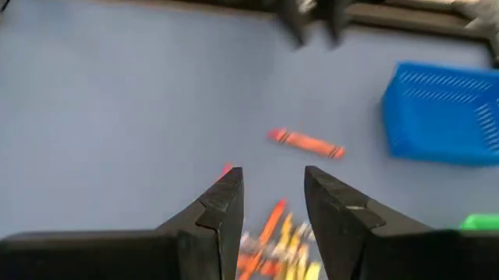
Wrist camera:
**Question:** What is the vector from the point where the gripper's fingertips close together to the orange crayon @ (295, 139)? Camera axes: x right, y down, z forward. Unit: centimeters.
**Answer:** (4.7, -1.8, 20.0)

